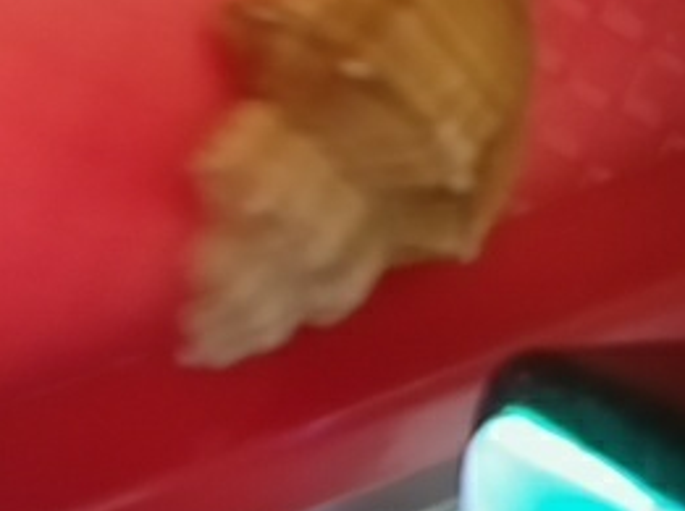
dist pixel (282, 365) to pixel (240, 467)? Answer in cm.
Approximately 1.3 cm.
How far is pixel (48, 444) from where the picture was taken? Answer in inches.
Maybe 3.9 in.
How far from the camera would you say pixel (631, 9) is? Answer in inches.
About 4.4 in from the camera.
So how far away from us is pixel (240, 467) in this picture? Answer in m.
Depth: 0.096 m.
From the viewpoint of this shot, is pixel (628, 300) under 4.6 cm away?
No
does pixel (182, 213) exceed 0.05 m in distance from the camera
Yes
